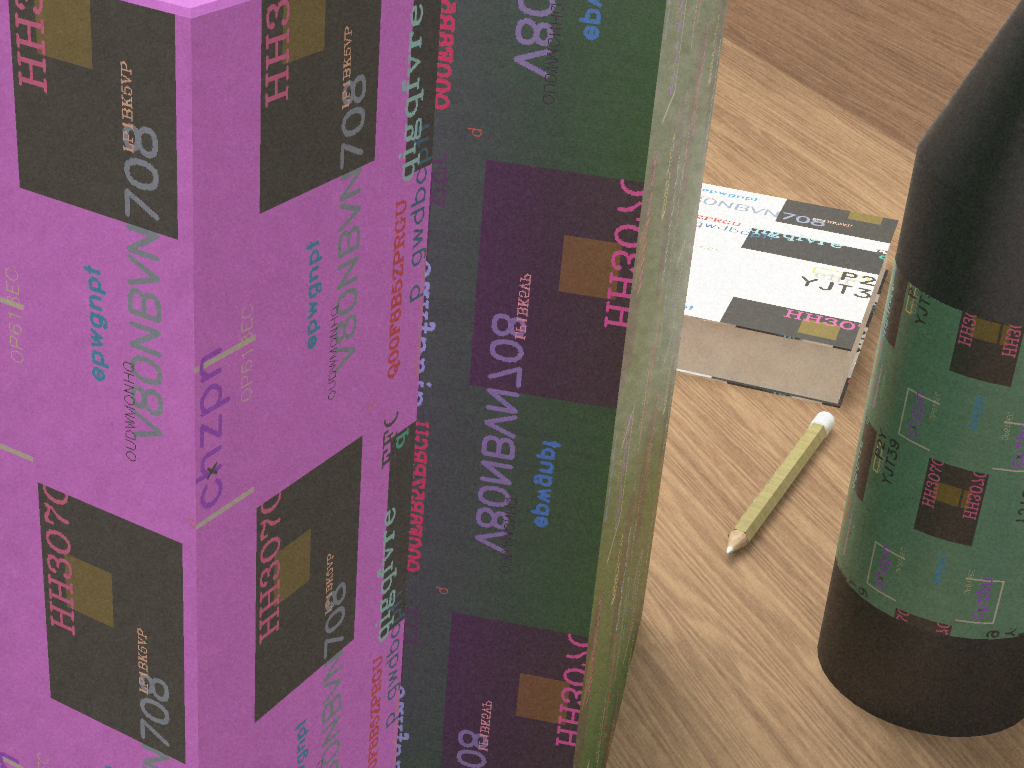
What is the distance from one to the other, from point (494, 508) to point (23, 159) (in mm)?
174

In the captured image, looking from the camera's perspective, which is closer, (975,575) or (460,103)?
(460,103)

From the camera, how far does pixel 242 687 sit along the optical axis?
23.4cm

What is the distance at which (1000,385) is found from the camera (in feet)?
1.637

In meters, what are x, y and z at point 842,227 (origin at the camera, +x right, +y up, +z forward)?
(0.172, 0.081, 0.876)

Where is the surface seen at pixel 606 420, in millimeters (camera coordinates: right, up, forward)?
(19, -7, 345)

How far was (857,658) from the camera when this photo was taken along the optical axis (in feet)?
1.850

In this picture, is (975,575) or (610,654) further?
(975,575)

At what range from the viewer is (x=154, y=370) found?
206 millimetres

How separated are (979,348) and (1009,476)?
1.71 inches

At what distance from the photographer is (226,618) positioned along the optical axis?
22.5cm

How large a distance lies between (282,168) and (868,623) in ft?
1.291

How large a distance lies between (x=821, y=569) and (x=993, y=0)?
5015 mm

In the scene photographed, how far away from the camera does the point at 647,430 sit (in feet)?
1.499

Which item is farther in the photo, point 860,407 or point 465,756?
point 860,407

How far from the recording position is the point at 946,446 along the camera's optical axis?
0.514 meters

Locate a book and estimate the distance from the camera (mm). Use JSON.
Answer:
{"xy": [781, 293], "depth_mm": 795}

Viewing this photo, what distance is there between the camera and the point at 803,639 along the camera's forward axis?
0.601 m
